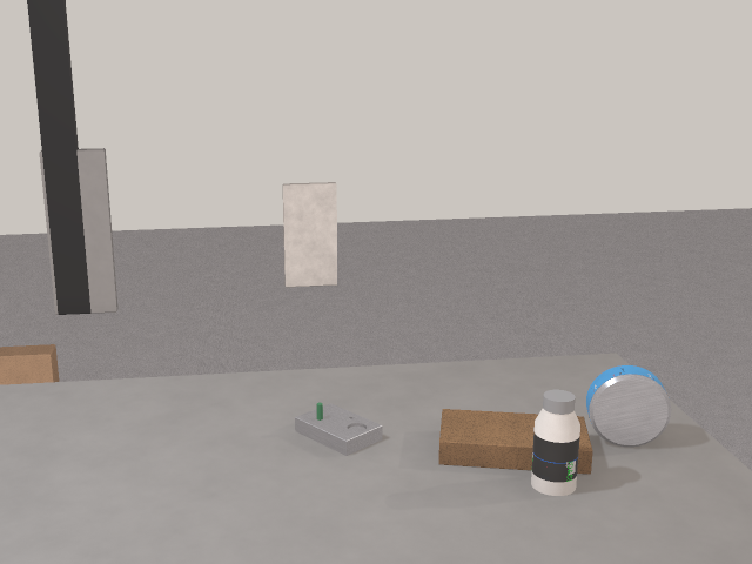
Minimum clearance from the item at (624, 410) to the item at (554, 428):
8.0 cm
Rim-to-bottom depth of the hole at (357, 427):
0.4 cm
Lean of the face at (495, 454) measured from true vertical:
0°
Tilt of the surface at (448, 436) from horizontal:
1°
